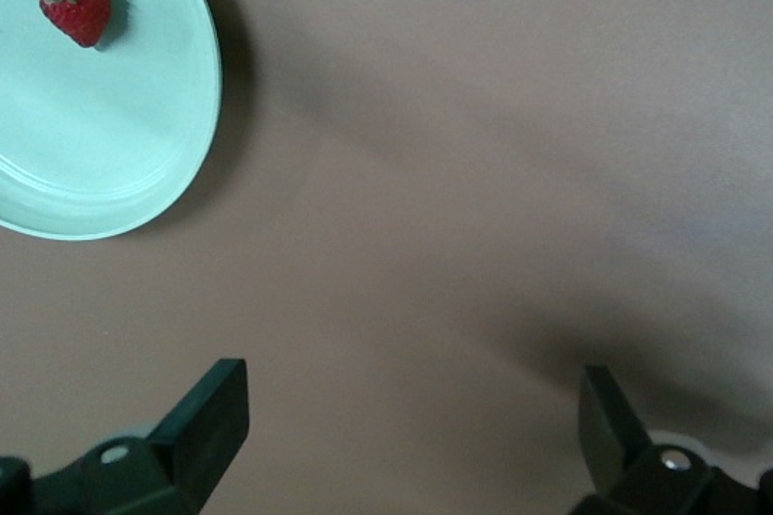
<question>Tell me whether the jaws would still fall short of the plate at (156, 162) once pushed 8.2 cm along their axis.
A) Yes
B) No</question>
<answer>A</answer>
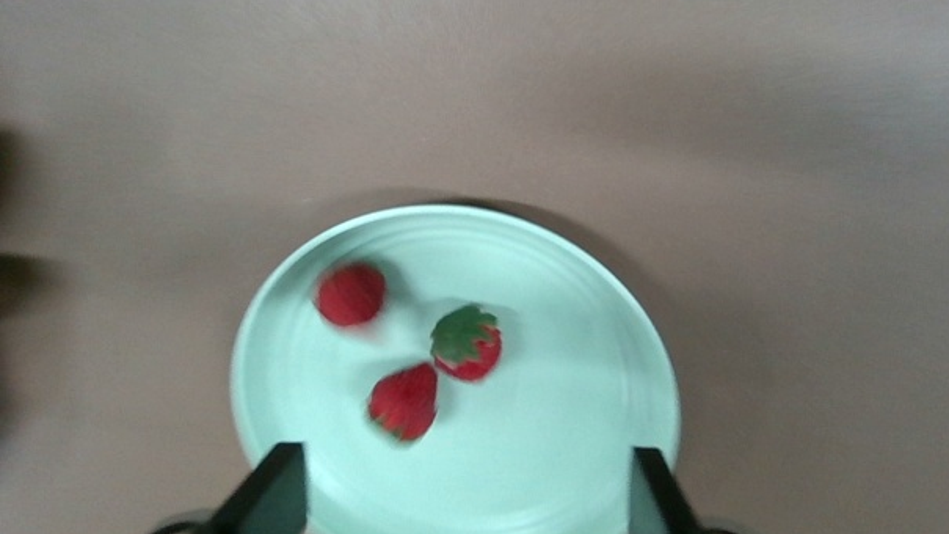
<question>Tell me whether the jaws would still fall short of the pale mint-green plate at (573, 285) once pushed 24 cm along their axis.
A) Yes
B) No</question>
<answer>B</answer>
